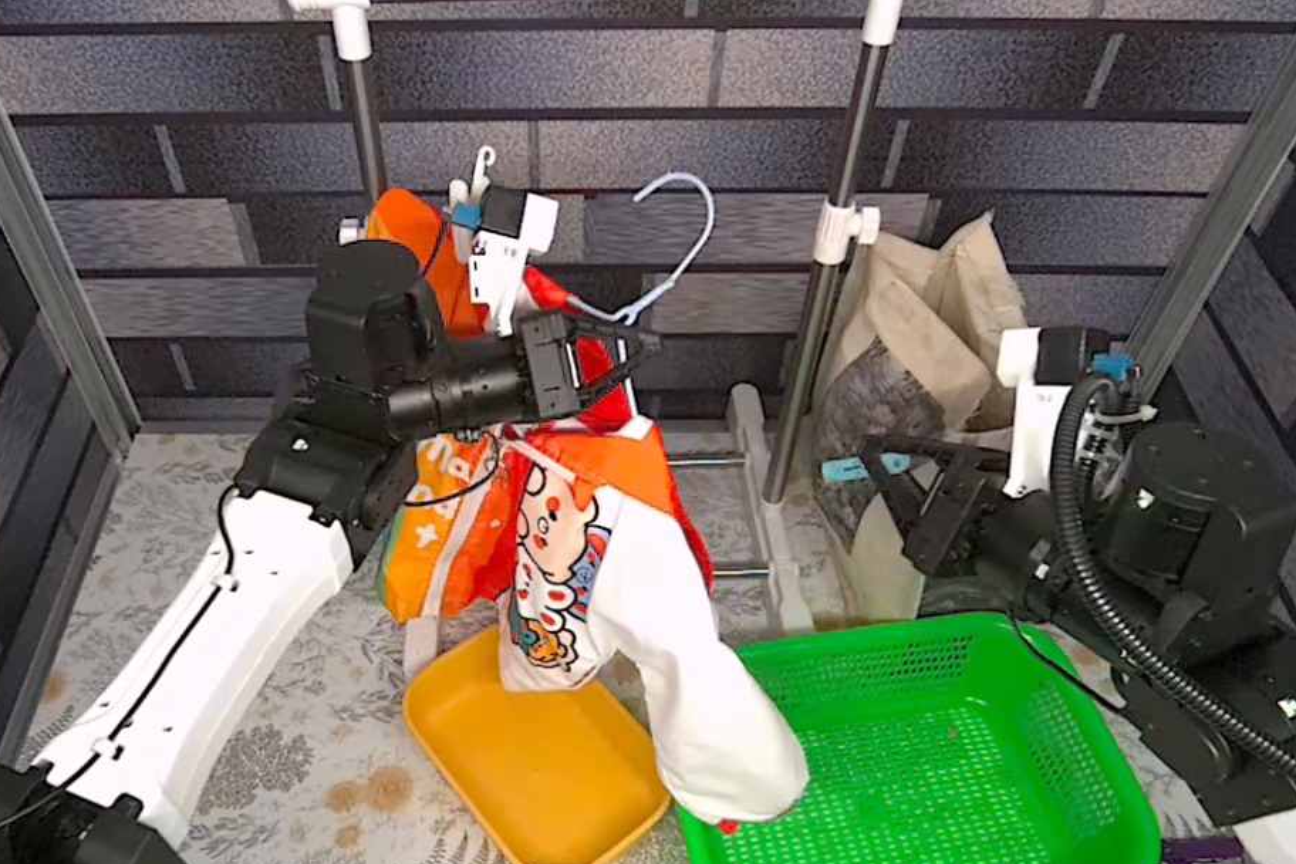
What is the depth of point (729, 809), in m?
0.799
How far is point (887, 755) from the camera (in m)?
0.964
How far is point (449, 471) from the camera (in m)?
0.783
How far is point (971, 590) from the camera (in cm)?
98.1
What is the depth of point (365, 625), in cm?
105.0
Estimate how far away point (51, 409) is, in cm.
112.5
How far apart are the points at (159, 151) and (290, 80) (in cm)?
15.6
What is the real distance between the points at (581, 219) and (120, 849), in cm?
80.5
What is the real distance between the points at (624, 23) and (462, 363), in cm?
46.8
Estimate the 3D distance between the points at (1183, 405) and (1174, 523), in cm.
80.8
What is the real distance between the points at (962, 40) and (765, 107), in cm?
18.0
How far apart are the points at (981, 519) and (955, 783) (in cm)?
47.5
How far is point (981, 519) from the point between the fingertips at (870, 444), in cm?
10.4
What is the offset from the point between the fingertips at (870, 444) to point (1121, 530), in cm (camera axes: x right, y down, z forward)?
6.7, 5.2, -16.6
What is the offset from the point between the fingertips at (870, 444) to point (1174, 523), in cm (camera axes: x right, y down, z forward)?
7.8, 4.9, -18.8
